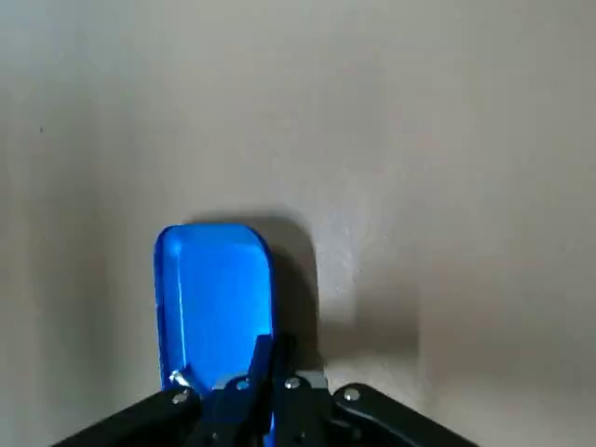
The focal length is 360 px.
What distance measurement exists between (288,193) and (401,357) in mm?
82

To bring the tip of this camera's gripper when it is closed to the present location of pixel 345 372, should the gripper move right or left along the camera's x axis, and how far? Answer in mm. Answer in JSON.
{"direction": "right", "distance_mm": 28}

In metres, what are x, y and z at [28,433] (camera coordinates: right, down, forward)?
(-0.251, 0.193, 0.333)

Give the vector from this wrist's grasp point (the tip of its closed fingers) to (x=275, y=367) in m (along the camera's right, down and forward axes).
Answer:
(0.000, -0.006, -0.034)

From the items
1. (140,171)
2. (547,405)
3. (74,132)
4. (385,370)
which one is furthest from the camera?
(74,132)

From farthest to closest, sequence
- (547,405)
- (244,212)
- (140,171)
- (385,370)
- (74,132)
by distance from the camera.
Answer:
(74,132)
(140,171)
(244,212)
(385,370)
(547,405)

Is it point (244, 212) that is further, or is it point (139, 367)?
point (139, 367)

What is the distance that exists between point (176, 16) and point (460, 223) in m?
0.178

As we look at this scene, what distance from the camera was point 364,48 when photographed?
13.8 centimetres

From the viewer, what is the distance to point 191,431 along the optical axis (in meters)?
0.091

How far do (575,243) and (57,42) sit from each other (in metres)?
0.329

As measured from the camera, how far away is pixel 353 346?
0.150m

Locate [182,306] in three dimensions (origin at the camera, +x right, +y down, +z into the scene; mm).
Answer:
(-61, 42, 187)

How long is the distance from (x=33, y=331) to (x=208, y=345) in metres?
0.233

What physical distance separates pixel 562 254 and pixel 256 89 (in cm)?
13.6

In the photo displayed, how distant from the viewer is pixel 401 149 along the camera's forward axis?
133 millimetres

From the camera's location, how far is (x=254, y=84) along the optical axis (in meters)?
0.167

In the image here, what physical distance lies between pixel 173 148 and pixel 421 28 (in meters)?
0.138

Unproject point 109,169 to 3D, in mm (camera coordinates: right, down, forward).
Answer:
(-124, -37, 235)

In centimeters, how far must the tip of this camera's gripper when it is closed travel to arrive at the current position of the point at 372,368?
4.0

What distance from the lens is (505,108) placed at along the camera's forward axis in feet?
0.375

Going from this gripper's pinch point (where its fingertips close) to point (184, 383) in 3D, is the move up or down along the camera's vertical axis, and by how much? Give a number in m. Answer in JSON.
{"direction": "down", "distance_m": 0.027}

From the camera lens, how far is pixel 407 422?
9.0 centimetres

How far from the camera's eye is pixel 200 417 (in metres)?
0.095

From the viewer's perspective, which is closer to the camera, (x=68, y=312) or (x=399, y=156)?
(x=399, y=156)

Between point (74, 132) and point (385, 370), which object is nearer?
point (385, 370)

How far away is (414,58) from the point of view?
0.420 ft
